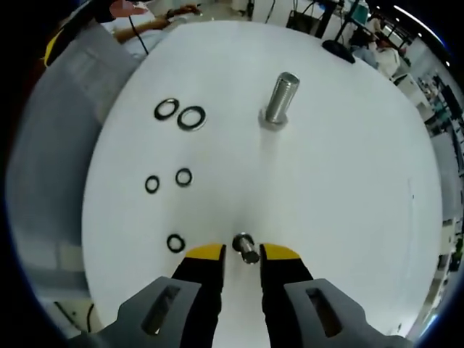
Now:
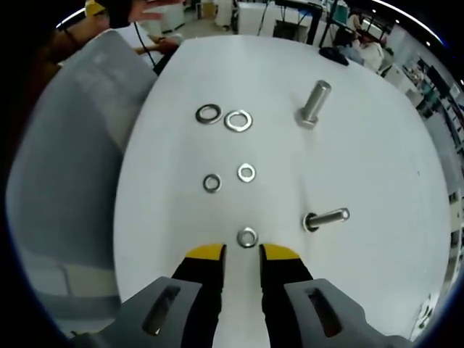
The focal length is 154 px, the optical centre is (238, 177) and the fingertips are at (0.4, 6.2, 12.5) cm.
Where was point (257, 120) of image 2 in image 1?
[213, 118]
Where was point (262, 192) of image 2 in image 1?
[207, 194]
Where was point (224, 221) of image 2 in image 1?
[175, 220]
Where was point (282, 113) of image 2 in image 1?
[245, 111]
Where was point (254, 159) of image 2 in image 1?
[204, 160]
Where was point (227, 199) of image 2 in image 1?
[176, 198]
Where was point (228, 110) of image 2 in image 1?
[185, 106]
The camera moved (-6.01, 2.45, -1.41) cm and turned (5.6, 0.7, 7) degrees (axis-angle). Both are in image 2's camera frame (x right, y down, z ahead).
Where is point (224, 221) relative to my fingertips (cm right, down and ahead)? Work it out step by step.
Match in image 1: (175, 220)
Lens distortion: too large to triangulate
Depth ≈ 13.5 cm
Right of the camera ≈ -1.3 cm
Down from the camera ≈ 4.0 cm
From the fingertips = (right, down, depth) - fingertips = (-1.3, 4.0, 13.5) - (0.4, 6.2, 12.5) = (-1.7, -2.2, 1.0) cm
Between the fingers? no
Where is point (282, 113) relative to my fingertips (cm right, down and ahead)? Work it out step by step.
Match in image 1: (245, 111)
Lens distortion: too large to triangulate
Depth ≈ 18.6 cm
Right of the camera ≈ 5.8 cm
Down from the camera ≈ -8.4 cm
From the fingertips = (right, down, depth) - fingertips = (5.8, -8.4, 18.6) - (0.4, 6.2, 12.5) = (5.4, -14.6, 6.1) cm
Between the fingers? no
